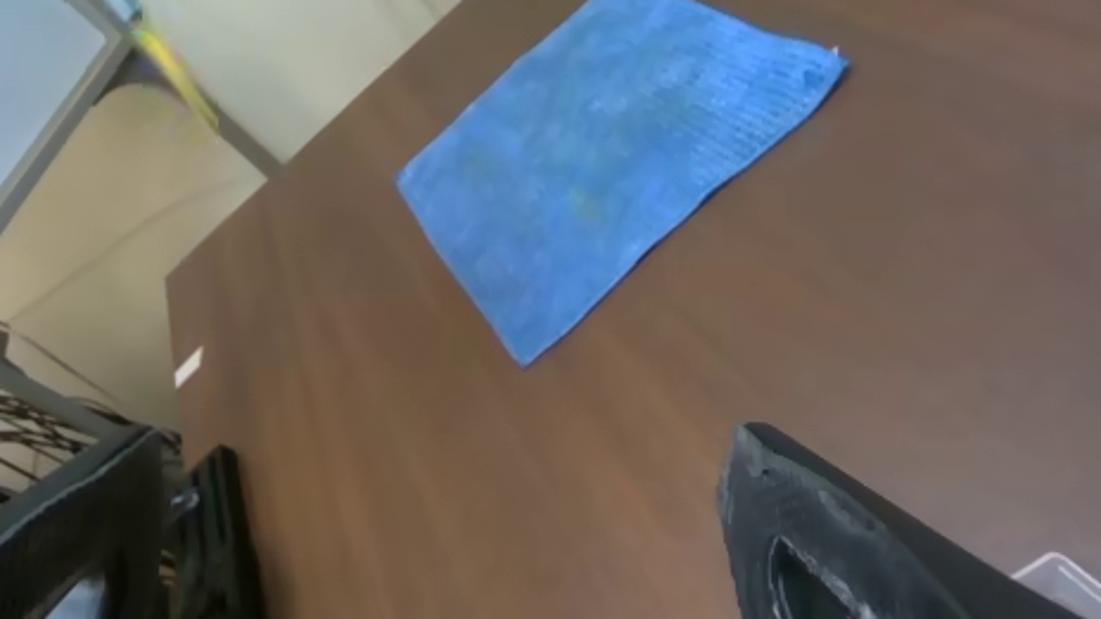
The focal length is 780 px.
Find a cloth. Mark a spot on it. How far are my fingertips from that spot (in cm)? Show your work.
Where the fingertips would meet: pixel (444, 435), depth ≈ 9.9 cm
Cloth: pixel (653, 96), depth ≈ 62.8 cm
Ahead = object depth − fingertip depth = 62.8 − 9.9 = 52.9 cm
Right of the fingertips ≈ 17.1 cm
Down from the fingertips ≈ -11.2 cm
Total distance = √(ahead² + right² + down²) = √(52.9² + 17.1² + (-11.2)²) = 56.7 cm
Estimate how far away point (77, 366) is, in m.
1.704
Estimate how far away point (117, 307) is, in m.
1.701
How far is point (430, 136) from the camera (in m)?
0.796
